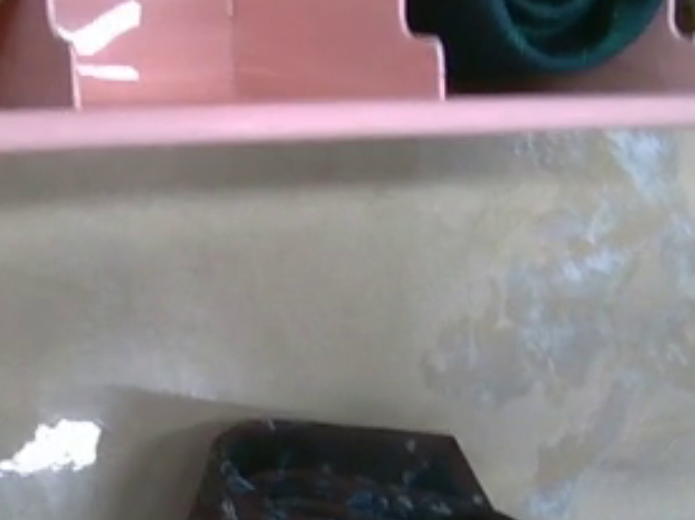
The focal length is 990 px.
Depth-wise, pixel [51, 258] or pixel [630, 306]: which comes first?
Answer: pixel [51, 258]
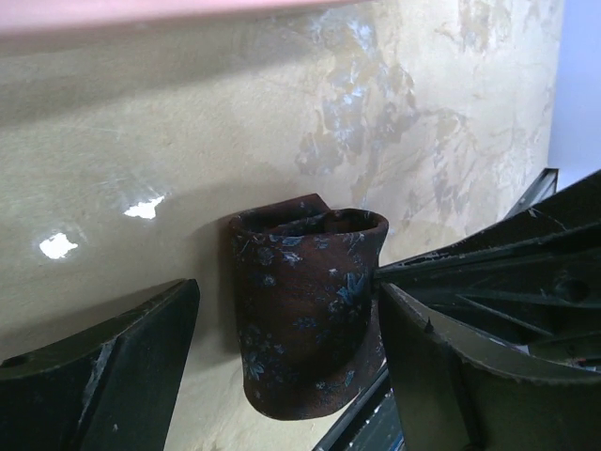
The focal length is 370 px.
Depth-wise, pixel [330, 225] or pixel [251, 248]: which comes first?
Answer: pixel [251, 248]
